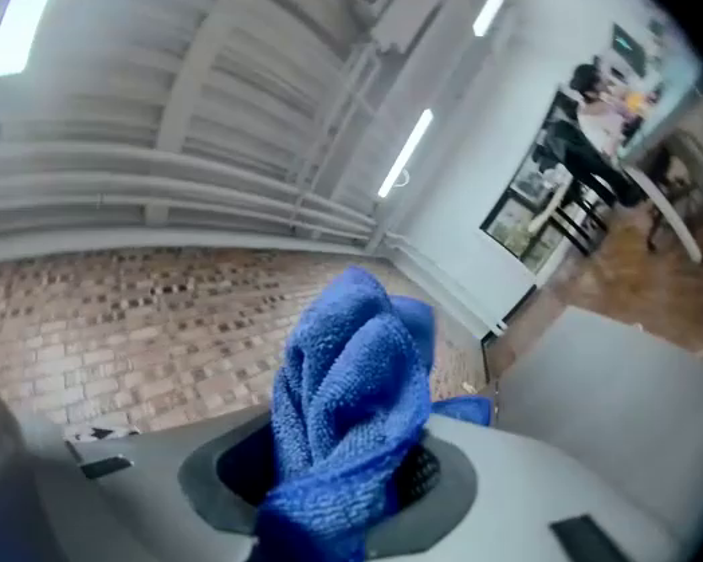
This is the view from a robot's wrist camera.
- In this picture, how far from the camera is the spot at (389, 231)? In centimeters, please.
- 330.0cm.
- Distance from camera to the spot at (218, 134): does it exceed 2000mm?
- No.
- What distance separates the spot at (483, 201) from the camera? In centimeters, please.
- 303.3cm.
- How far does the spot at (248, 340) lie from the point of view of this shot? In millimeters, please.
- 799mm.
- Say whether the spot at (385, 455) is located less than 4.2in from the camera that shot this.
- Yes.
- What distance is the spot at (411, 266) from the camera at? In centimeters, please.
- 361.2cm.
